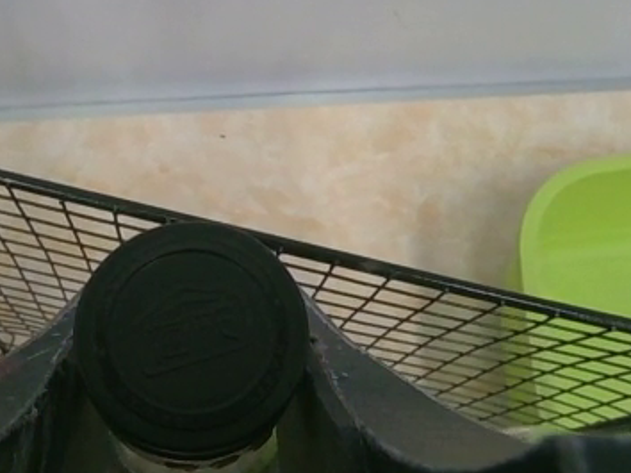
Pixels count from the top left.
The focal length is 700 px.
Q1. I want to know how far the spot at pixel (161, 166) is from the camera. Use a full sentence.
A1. From the viewpoint of this photo, the spot at pixel (161, 166) is 424 millimeters away.

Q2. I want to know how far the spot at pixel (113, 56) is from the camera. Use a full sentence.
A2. From the viewpoint of this photo, the spot at pixel (113, 56) is 408 millimeters away.

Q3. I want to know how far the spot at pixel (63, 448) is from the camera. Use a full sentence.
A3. From the viewpoint of this photo, the spot at pixel (63, 448) is 83 millimeters away.

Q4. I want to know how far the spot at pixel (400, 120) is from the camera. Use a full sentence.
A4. From the viewpoint of this photo, the spot at pixel (400, 120) is 469 millimeters away.

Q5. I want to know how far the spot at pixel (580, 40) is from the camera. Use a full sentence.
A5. From the viewpoint of this photo, the spot at pixel (580, 40) is 480 millimeters away.

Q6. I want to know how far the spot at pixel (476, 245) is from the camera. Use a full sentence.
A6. From the viewpoint of this photo, the spot at pixel (476, 245) is 443 millimeters away.

